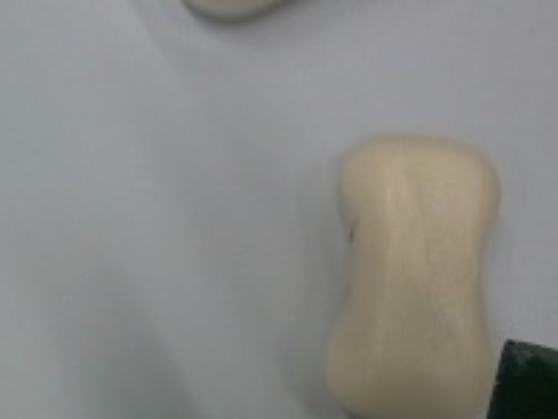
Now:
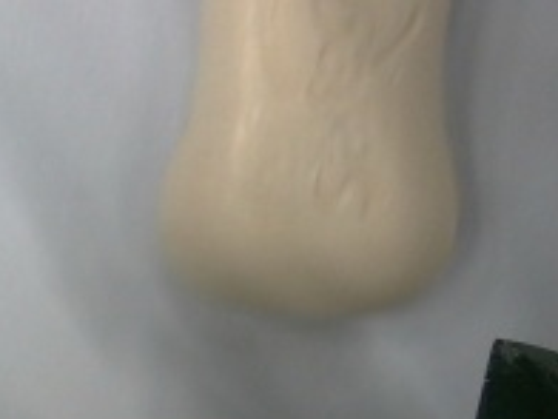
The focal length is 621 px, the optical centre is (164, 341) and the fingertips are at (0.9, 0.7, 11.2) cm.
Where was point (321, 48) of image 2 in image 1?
[431, 272]
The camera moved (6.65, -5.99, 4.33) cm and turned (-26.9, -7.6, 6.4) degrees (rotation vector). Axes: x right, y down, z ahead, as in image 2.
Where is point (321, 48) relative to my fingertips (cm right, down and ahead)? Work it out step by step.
In image 1: (431, 272)
Lens distortion: small
Without the rotation = (431, 272) rotated by (26.9, 7.6, -6.4) degrees = (576, -135)
Shift in x = 576 - 321 = 255 px
Pixels from centre = 576 - 164 = 412 px
Depth = (focal length * move right - pixels from centre * move ahead) / shift = (621 * 6.65 - 412 * 4.33) / 255 = (4129.65 - 1783.96) / 255 = 2345.69 / 255 = 9.2 cm
Right of the camera = (x - centre x) * depth / focal length = (321 - 164) * 9.2 / 621 = 2.3 cm
Down from the camera = (y - centre y) * depth / focal length = (48 - 341) * 9.2 / 621 = -4.3 cm
Offset = (right, down, depth) - fingertips = (2.3, -4.3, 9.2) - (0.9, 0.7, 11.2) = (1.4, -5.0, -2.0) cm
Would closing now pinch that exact spot? no
